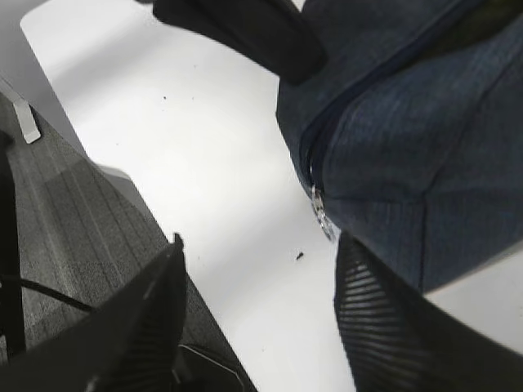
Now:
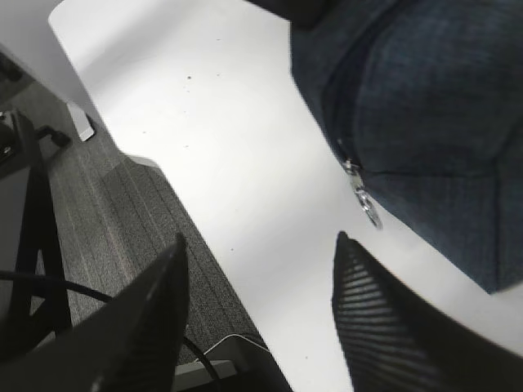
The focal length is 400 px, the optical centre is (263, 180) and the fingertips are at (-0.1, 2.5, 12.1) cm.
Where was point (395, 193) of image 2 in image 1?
[347, 213]
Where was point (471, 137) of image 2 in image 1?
[408, 177]
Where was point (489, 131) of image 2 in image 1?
[421, 174]
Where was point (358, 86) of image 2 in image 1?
[331, 135]
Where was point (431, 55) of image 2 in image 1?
[386, 123]
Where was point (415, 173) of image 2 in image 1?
[365, 199]
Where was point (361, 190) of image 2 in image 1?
[321, 209]
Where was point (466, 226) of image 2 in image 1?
[400, 241]
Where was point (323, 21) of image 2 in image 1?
[306, 82]
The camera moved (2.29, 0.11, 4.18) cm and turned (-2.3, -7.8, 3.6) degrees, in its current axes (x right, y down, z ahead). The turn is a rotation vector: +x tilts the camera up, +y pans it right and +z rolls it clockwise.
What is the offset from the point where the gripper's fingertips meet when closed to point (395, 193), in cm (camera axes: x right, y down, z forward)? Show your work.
Match in image 1: (347, 213)
Lens distortion: small, but the shift is too small to rely on once the turn is undone
Estimated depth ≈ 19.1 cm
Right of the camera = (x − centre x) × depth ÷ focal length = (395 − 263) × 19.1 ÷ 400 = 6.3 cm
Down from the camera = (y − centre y) × depth ÷ focal length = (193 − 180) × 19.1 ÷ 400 = 0.6 cm
From the fingertips = (right, down, depth) − fingertips = (6.3, 0.6, 19.1) − (-0.1, 2.5, 12.1) = (6.4, -1.9, 7.0) cm
Between the fingers? no
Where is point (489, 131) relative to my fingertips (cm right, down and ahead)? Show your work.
Match in image 1: (421, 174)
Lens distortion: small
Corrected for the turn = (421, 174) rotated by (2.3, 7.8, -3.6) degrees = (487, 145)
Disparity in y = 145 − 131 = 14 px
Pixels from centre = 145 − 180 = -35 px
Depth = (focal length × move down − pixels from centre × move ahead) ÷ disparity = (400 × 0.11 − (-35) × 4.18) ÷ 14 = (44 − (-146.3)) ÷ 14 = 190.3 ÷ 14 = 13.6 cm
Right of the camera = (x − centre x) × depth ÷ focal length = (489 − 263) × 13.6 ÷ 400 = 7.7 cm
Down from the camera = (y − centre y) × depth ÷ focal length = (131 − 180) × 13.6 ÷ 400 = -1.7 cm
From the fingertips = (right, down, depth) − fingertips = (7.7, -1.7, 13.6) − (-0.1, 2.5, 12.1) = (7.8, -4.2, 1.5) cm
Between the fingers? no
